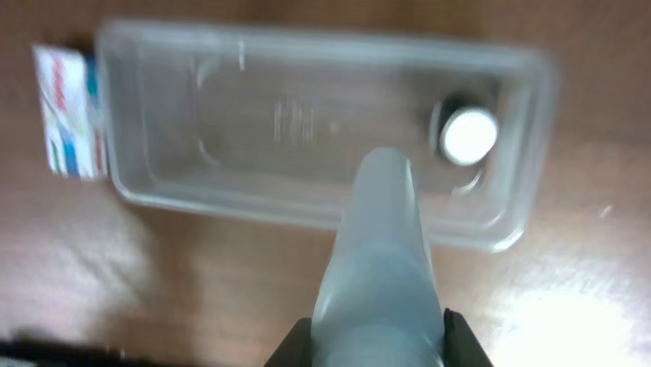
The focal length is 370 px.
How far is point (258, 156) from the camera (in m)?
0.376
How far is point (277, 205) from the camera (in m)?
0.388
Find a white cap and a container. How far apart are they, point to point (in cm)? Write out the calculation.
White cap: at (470, 128), depth ~ 22.8 cm
Container: at (253, 109), depth ~ 36.4 cm
Gap in the image plane ~ 17.9 cm
Depth gap = 36.4 - 22.8 = 13.6 cm
Straight-line distance = sqrt(gap in the image plane**2 + depth gap**2) = sqrt(17.9**2 + 13.6**2) = 22.5 cm
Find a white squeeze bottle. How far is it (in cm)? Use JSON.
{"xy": [377, 333], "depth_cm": 8.0}
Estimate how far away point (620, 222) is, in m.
0.338
